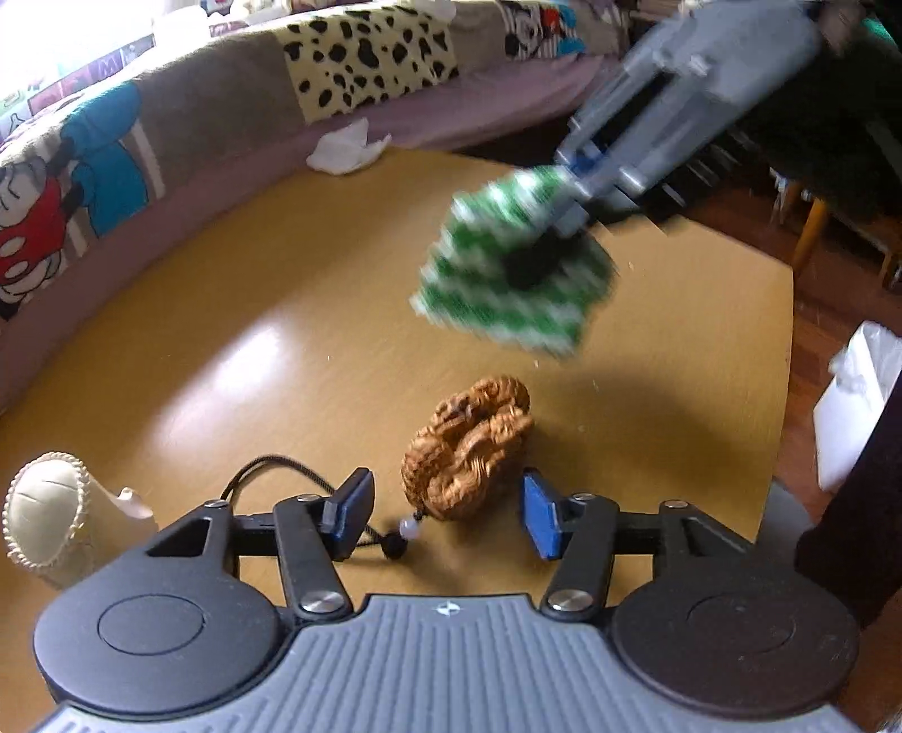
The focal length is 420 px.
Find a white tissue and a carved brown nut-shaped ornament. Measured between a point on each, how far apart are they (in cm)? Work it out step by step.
White tissue: at (343, 151), depth ≈ 39.2 cm
Carved brown nut-shaped ornament: at (468, 451), depth ≈ 14.4 cm
Difference in the image plane ≈ 28.8 cm
Depth difference = 39.2 - 14.4 = 24.8 cm
Distance = √(difference in the image plane² + depth difference²) = √(28.8² + 24.8²) = 38.0 cm
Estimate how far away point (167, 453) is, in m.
0.189
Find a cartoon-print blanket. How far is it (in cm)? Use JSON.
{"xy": [286, 62], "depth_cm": 33.7}
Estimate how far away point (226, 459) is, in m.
0.184
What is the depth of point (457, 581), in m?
0.141
